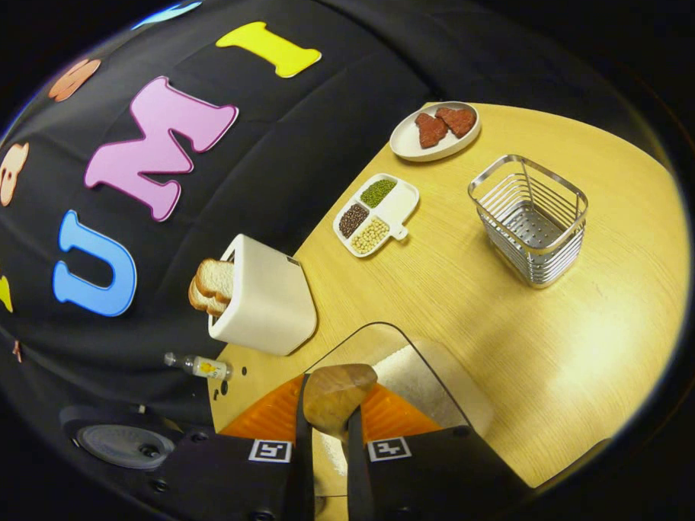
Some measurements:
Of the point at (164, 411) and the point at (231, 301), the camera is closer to the point at (231, 301).
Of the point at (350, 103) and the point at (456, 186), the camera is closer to the point at (456, 186).
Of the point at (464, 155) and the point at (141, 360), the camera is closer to the point at (464, 155).
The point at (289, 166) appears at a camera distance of 56.8 cm.
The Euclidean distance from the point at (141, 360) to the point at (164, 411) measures 32.4 cm.
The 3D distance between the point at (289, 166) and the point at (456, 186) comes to 41.3 cm.
